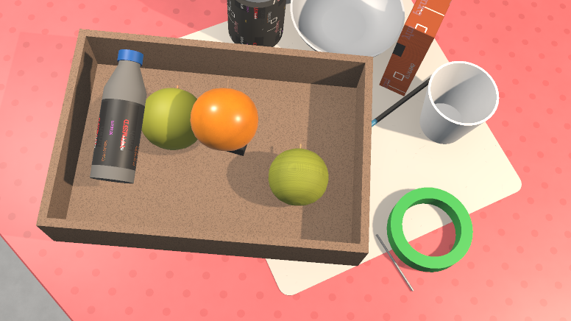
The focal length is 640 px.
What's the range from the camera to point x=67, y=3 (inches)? Approximately 36.4 inches
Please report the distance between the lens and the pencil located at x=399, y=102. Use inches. Approximately 35.1 inches
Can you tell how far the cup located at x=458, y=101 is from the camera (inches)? Approximately 34.8 inches
